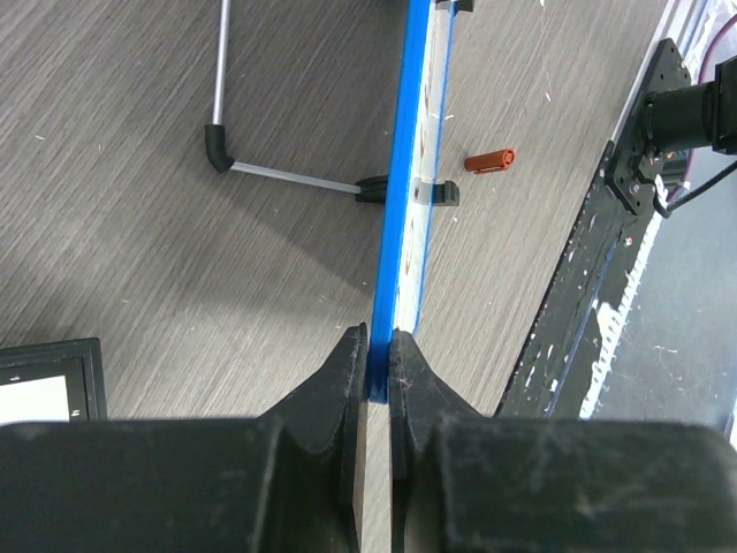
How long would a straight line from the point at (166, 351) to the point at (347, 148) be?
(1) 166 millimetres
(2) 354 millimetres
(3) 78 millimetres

1

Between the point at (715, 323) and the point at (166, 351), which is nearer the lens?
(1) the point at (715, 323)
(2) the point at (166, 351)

2

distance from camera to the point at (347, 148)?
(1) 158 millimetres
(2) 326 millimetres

2

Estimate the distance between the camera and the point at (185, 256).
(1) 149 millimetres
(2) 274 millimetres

2

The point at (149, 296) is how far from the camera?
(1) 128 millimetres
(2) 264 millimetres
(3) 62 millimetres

2

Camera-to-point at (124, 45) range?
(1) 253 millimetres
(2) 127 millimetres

1

